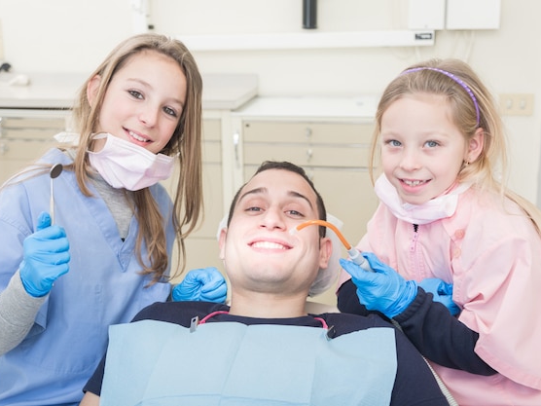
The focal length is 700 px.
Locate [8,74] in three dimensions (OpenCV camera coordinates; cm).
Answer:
(-147, -72, 396)

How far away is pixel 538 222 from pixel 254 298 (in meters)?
0.65

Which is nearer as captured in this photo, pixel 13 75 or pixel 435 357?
pixel 435 357

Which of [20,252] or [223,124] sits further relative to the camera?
[223,124]

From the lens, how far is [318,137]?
3188 millimetres

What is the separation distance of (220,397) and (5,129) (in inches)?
95.4

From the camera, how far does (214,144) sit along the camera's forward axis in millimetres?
3221

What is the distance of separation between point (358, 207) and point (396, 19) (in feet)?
3.45

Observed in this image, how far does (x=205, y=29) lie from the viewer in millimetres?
3796

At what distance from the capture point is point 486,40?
3.58 metres

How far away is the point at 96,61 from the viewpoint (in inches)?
155

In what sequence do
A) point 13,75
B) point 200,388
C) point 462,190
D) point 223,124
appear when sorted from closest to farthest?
point 200,388, point 462,190, point 223,124, point 13,75

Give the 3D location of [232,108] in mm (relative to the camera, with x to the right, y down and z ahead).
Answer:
(-174, -427, 3187)

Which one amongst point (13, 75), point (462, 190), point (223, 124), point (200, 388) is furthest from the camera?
point (13, 75)

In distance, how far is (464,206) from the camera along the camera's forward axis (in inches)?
62.0

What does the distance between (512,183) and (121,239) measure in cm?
257

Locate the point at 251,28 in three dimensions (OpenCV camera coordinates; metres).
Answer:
(-0.10, -0.93, 3.77)

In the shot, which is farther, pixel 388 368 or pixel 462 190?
pixel 462 190

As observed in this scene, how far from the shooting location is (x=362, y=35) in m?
3.58

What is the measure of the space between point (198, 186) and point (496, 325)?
868 mm

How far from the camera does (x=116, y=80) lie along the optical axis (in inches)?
68.5

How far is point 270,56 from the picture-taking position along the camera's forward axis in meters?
3.77

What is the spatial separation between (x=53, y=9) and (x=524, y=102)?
8.49ft
